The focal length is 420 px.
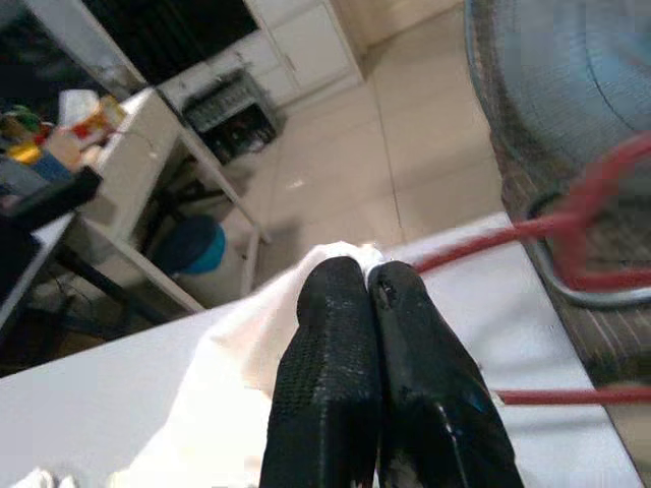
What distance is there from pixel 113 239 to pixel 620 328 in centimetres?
102.0

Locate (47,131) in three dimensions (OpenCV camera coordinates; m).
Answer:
(-0.696, -0.280, 1.025)

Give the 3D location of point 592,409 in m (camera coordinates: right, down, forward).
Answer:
(0.156, 0.097, 0.240)

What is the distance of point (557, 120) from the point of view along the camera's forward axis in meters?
0.453

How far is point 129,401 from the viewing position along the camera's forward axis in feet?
1.407

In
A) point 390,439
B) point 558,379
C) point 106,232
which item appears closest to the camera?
point 390,439

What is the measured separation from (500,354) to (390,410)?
0.845ft

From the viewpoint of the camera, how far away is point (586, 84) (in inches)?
16.70

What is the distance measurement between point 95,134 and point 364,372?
1.282 m

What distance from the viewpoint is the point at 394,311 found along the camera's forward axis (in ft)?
0.234

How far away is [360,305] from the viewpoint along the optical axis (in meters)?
0.073

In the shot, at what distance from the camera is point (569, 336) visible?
275 mm

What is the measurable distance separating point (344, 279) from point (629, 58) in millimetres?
478

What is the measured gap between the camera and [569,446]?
0.233 m

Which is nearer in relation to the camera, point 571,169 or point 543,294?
point 543,294

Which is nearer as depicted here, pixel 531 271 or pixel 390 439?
pixel 390 439

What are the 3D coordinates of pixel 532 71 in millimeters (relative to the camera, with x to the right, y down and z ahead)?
(220, -184, 438)

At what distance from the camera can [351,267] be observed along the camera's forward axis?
3.46 inches

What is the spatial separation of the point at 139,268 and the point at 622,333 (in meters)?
1.011

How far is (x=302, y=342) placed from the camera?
0.219 feet

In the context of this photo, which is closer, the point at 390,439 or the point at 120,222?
the point at 390,439

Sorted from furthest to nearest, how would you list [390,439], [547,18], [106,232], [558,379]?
1. [106,232]
2. [547,18]
3. [558,379]
4. [390,439]
